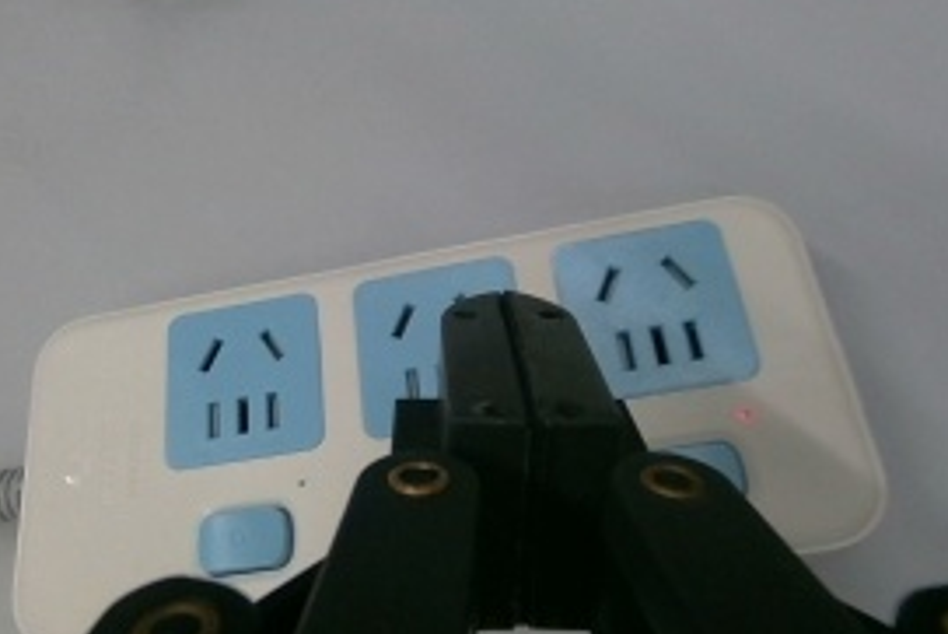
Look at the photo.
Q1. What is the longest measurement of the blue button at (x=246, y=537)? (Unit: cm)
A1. 2 cm

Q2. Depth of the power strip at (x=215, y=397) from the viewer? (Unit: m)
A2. 0.16 m

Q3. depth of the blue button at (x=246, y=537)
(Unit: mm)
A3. 144 mm

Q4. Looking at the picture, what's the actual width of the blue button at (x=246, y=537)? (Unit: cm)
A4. 1 cm

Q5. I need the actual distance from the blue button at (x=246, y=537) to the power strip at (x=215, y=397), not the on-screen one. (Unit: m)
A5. 0.03 m

